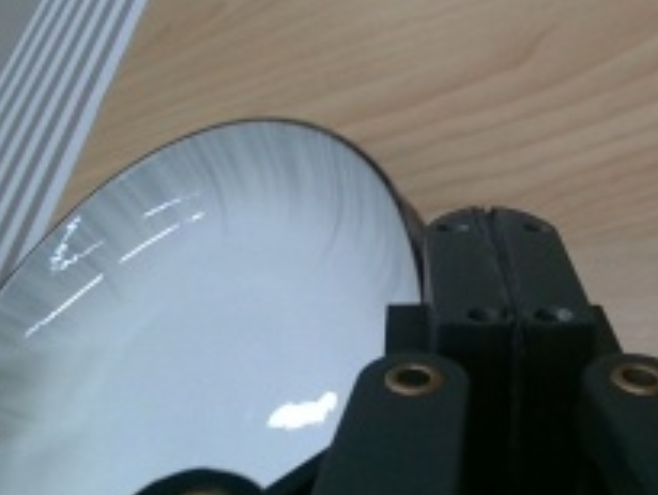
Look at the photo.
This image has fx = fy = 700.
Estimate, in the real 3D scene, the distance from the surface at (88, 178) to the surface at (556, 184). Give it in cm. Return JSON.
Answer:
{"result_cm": 25.0}
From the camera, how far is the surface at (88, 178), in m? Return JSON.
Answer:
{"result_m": 0.363}
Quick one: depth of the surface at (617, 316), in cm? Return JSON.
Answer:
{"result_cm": 16.4}
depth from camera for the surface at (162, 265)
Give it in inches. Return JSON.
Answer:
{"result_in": 9.4}
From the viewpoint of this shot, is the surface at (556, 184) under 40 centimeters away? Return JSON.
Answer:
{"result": true}
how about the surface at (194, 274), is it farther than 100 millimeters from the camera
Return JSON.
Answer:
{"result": true}
